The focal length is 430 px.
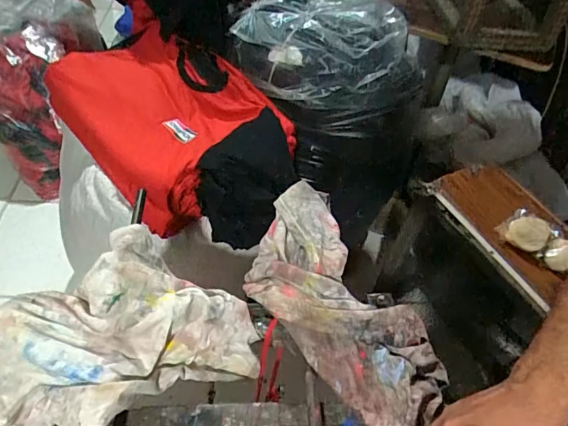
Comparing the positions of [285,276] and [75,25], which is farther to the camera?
[75,25]

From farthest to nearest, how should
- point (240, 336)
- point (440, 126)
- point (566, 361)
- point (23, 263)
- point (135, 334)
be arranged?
point (23, 263), point (440, 126), point (240, 336), point (135, 334), point (566, 361)

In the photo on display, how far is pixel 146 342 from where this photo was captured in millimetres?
476

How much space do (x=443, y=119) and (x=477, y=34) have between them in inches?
9.46

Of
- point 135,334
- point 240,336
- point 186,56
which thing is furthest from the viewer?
point 186,56

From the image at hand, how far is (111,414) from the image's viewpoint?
17.22 inches

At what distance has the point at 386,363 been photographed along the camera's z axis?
0.500m

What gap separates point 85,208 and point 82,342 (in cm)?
47.5

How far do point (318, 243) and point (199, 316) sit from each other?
6.65 inches

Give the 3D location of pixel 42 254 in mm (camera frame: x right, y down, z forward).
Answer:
(-791, 136, 1407)

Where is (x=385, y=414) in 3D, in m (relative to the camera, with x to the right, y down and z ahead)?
(0.108, 0.215, 0.468)

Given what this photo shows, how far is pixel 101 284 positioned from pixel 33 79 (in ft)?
4.165

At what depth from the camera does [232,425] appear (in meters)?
0.501

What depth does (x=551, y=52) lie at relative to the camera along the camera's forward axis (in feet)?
3.328

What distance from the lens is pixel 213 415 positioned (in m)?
0.506

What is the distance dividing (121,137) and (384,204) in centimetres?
92.3

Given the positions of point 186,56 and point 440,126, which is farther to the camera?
point 440,126

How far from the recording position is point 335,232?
567 mm

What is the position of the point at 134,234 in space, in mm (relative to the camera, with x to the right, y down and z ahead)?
(-179, 26, 515)

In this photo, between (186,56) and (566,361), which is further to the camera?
(186,56)

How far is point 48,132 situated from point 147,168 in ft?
2.896

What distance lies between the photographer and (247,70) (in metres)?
1.019

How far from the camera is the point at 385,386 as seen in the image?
1.568 feet
